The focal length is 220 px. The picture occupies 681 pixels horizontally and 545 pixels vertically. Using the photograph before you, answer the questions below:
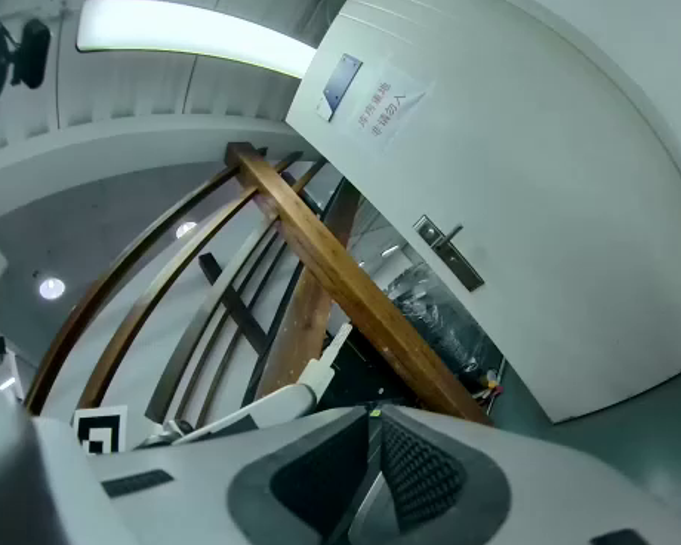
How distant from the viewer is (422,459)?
61mm

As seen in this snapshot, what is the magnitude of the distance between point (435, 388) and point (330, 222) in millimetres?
1193

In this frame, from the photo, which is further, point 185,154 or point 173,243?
point 173,243

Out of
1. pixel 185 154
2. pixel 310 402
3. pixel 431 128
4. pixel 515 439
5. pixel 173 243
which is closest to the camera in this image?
pixel 515 439

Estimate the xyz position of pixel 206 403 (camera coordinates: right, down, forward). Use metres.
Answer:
(-1.153, 1.045, 1.565)

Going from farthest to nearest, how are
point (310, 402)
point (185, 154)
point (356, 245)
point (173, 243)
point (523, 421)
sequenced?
point (356, 245), point (173, 243), point (185, 154), point (523, 421), point (310, 402)

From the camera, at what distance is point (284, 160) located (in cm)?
159.5

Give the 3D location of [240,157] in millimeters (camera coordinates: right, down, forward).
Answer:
(-607, -693, 1266)

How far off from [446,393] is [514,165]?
96.8 cm

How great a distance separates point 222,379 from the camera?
1.74m

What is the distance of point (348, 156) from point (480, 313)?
852 millimetres

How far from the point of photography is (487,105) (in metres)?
0.53

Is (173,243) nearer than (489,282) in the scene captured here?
No

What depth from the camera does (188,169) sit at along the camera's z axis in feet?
5.97

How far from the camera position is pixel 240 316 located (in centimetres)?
213.3

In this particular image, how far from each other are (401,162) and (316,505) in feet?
3.01

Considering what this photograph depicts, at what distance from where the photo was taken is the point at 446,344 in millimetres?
1334

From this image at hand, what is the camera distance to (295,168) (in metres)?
3.80

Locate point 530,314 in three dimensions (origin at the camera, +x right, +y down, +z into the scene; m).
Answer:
(0.687, 0.138, 0.629)

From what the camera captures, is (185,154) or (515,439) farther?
(185,154)

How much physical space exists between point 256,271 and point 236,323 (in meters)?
0.70

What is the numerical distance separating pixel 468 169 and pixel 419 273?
3.401ft

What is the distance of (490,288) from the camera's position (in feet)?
2.33
